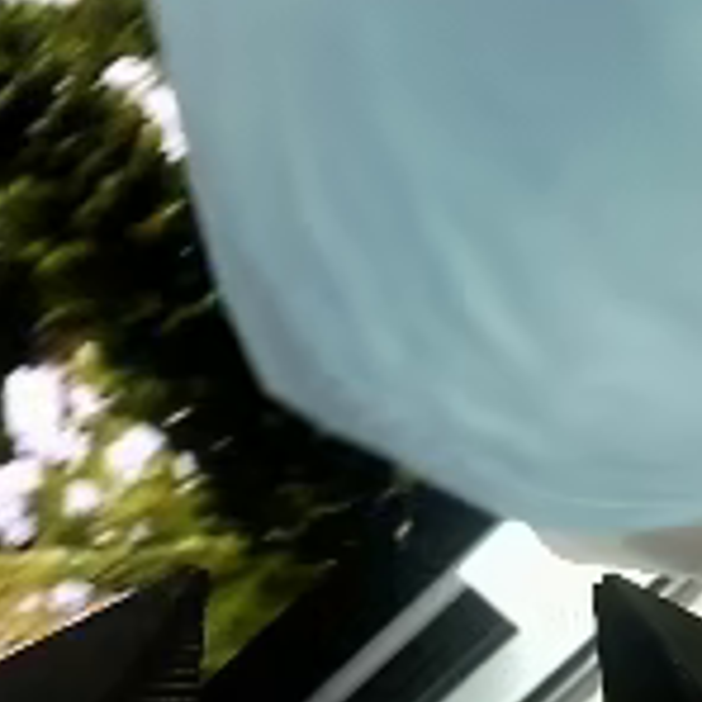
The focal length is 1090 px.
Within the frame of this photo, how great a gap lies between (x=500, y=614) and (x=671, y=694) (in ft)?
1.238

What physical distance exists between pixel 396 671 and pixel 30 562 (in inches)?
7.09

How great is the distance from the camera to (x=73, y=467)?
0.498m

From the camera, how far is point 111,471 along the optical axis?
1.638 feet

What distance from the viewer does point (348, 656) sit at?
510 millimetres

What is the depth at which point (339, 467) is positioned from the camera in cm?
50.8

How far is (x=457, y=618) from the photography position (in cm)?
51.4

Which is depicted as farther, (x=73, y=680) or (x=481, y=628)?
(x=481, y=628)

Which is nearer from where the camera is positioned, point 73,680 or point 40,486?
point 73,680

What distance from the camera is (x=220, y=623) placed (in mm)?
504

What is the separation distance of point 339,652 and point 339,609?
21mm

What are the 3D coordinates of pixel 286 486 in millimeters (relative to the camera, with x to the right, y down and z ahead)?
(-30, 63, 506)

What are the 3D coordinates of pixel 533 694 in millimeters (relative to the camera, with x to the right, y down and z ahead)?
(89, 166, 518)

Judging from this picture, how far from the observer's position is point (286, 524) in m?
0.506

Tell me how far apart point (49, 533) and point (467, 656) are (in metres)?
0.206

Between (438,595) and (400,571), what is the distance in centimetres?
2.2

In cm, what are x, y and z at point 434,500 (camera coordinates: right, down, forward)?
(3.9, 7.1, 51.2)

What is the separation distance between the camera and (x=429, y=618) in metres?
0.513

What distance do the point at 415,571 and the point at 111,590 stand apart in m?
0.143

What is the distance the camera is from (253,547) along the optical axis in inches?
19.89
